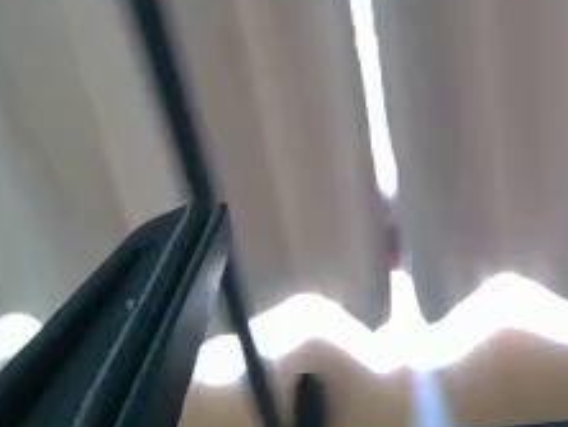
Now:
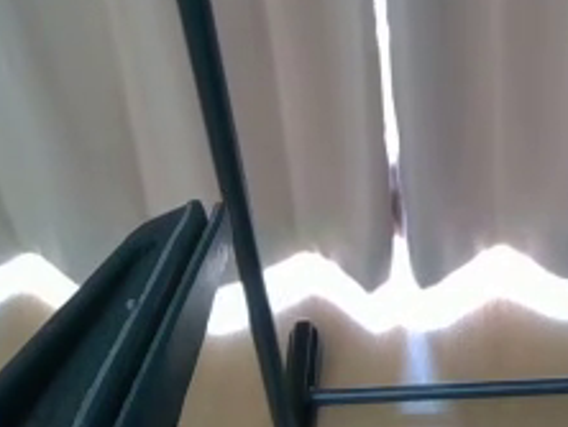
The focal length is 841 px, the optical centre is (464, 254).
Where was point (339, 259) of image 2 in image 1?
[338, 297]
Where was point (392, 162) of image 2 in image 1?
[387, 195]
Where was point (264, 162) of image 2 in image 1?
[252, 208]
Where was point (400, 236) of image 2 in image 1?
[399, 269]
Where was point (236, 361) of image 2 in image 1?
[236, 418]
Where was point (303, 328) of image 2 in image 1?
[307, 381]
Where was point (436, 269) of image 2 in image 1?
[441, 301]
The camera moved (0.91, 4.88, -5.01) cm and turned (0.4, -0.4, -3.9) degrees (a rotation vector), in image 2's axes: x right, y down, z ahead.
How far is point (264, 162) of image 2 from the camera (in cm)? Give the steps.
Same point in image 1: (252, 208)
Lens distortion: small
Corrected for the turn = (252, 208) rotated by (-0.4, 0.4, 3.9) degrees = (262, 200)
Shift in y = 200 - 162 = 38 px
Pixels from centre = 200 - 254 = -54 px
Depth = (focal length · move down - pixels from centre · move ahead) / shift = (841 · 4.88 - (-54) · (-5.01)) / 38 = (4104.08 - 270.54) / 38 = 3833.54 / 38 = 100.9 cm
